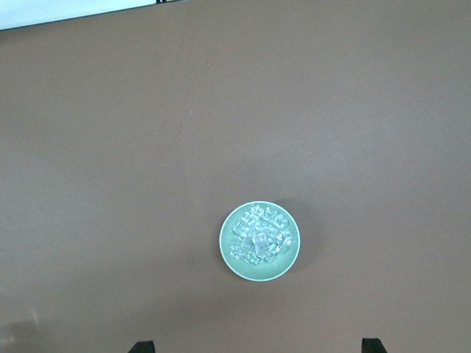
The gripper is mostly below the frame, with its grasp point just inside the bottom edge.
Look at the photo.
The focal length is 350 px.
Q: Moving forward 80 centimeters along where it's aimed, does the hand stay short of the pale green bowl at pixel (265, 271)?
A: No.
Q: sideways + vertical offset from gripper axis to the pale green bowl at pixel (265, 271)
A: 1.4 centimeters to the left and 8.2 centimeters down.
